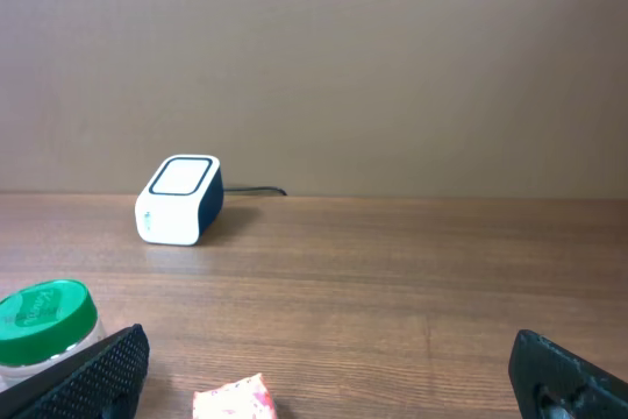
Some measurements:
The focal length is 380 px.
right of the claw: the small red packet located at (241, 400)?
no
From the wrist camera, does the jar located at (42, 325) show up left or right of the gripper?
left
Along the direction of approach, how far does the jar located at (42, 325) lie ahead of the tips?
123 mm
